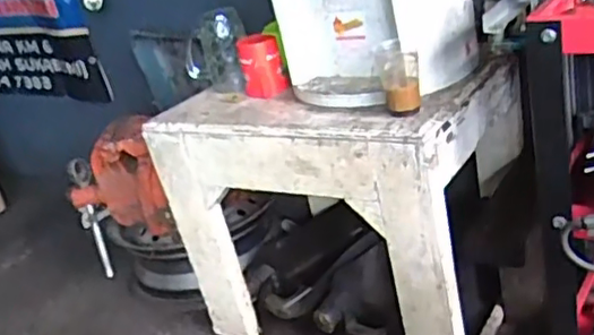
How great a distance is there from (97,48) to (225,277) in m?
0.823

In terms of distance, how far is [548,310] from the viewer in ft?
3.431

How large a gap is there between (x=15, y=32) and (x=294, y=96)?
1204mm

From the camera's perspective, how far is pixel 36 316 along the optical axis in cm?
146.0

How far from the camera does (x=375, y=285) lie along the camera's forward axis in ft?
3.738

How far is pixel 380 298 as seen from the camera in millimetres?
1126

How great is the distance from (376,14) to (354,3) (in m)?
0.035

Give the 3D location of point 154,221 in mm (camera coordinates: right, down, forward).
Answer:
(-268, 102, 1320)

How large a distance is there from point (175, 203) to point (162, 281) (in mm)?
263

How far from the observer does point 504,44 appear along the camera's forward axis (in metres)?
0.737

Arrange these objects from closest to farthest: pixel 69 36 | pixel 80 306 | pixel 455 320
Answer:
pixel 455 320, pixel 80 306, pixel 69 36

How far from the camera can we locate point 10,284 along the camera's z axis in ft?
5.256

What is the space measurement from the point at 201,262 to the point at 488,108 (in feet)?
1.780

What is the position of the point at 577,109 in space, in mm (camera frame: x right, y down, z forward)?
(393, -82, 902)

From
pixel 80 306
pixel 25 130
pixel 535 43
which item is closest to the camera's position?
pixel 535 43

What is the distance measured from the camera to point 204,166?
40.86 inches

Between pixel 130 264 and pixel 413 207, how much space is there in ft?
2.468

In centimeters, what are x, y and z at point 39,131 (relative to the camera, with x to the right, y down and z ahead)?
(-75.0, -10.5, 207.9)

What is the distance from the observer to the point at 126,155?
1329 millimetres

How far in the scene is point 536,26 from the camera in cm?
67.6

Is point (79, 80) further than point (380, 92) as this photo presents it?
Yes

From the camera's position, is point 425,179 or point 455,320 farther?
point 455,320

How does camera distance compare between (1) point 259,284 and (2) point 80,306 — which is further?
(2) point 80,306
